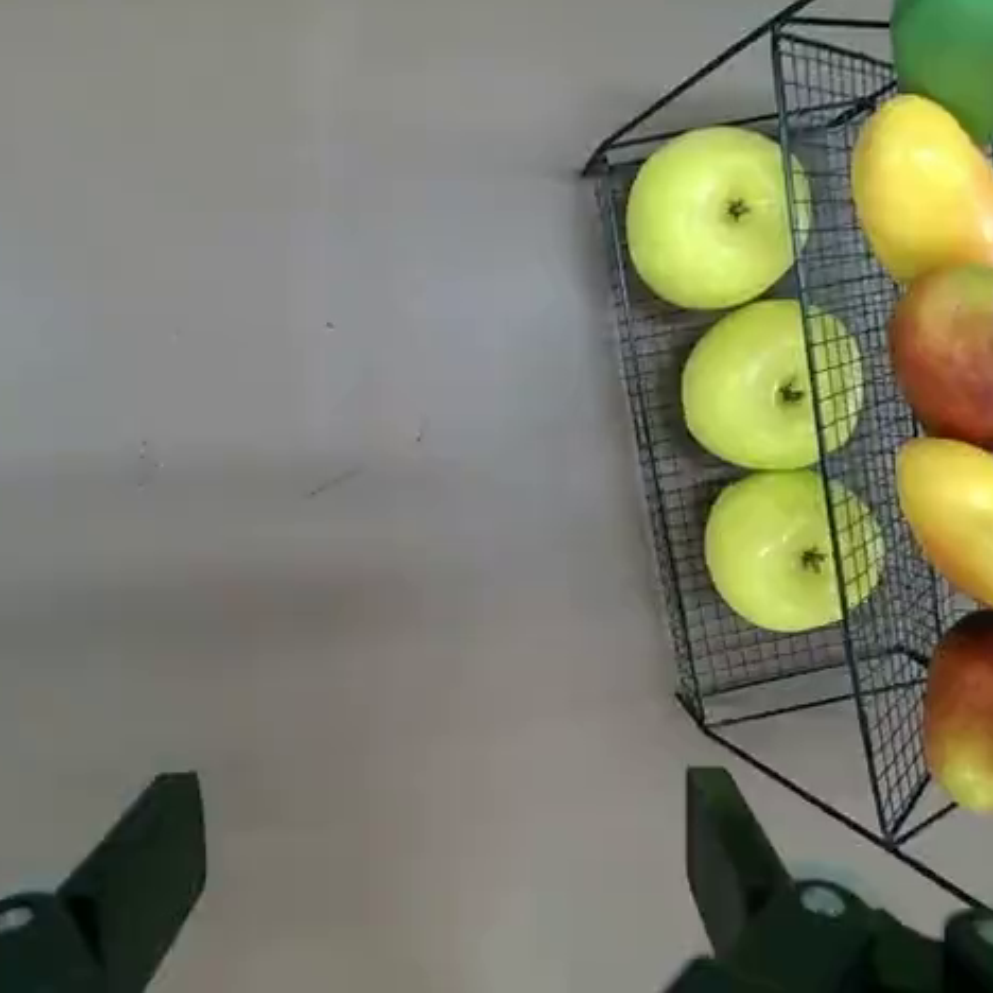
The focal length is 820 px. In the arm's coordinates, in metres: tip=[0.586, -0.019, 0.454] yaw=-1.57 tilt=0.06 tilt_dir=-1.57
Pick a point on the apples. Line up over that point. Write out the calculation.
Apples: at (771, 385)
Going straight down, the gripper lands at: (451, 492)
Error right in the image: about 0.198 m
Error up in the image: about 0.075 m
Image right, in the arm's axes = (cos(yaw), sin(yaw)) = (cos(-1.57), sin(-1.57)) = (0.001, -1.000)
Image up, in the arm's axes = (-sin(yaw), cos(yaw)) = (1.000, 0.001)
Move = error right * image right + error up * image up = 0.198 * (0.001, -1.000) + 0.075 * (1.000, 0.001) = (0.075, -0.198) m
New position = tip + move = (0.586, -0.019) + (0.075, -0.198) = (0.661, -0.217) m
Length of the move = sqrt(0.075^2 + (-0.198)^2) = 0.212 m
Already lined up (within 0.02 m)? 0.212 >= 0.02, so no
